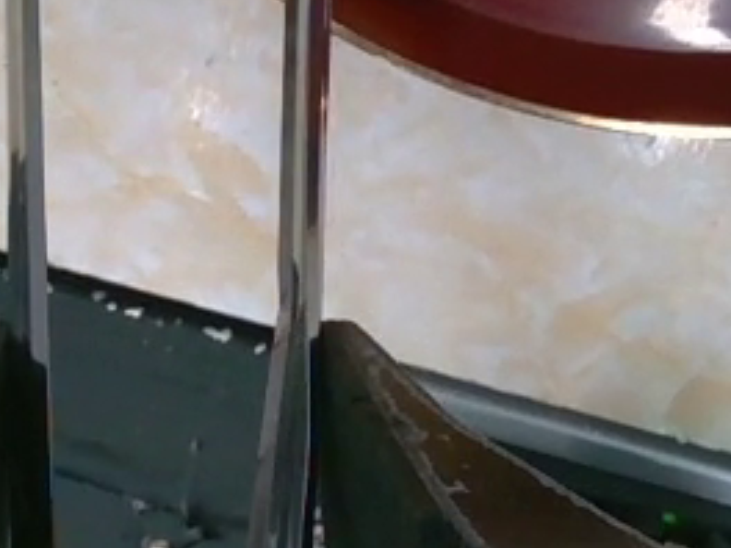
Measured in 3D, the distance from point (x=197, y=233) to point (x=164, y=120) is 0.033 meters.
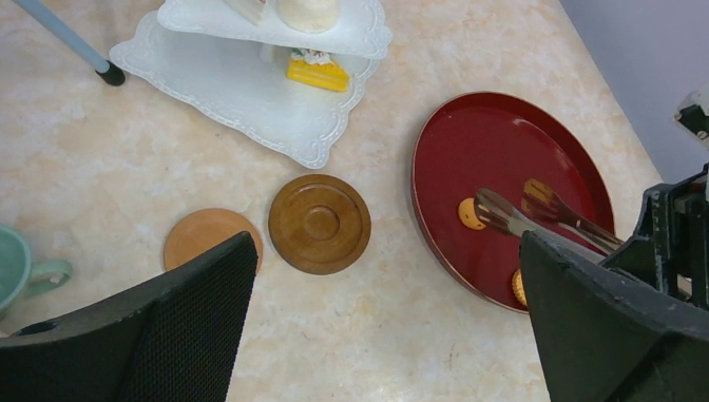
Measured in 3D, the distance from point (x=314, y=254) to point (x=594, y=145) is 0.483 meters.
